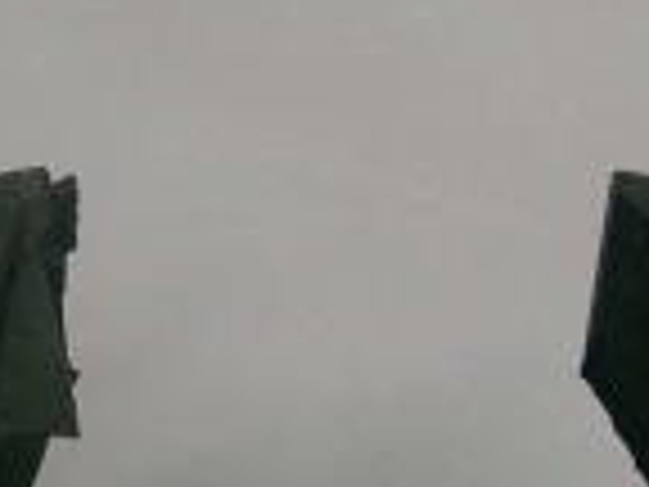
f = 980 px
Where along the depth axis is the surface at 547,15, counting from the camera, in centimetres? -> Around 25.9 centimetres.
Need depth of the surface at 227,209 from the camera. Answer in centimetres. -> Around 18.4 centimetres.
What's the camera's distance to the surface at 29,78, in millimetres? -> Around 199 millimetres.
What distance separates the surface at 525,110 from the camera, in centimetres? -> Around 22.6 centimetres.
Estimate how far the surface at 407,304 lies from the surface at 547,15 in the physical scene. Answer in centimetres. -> Around 11.5 centimetres.
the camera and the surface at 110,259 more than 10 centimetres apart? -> Yep.
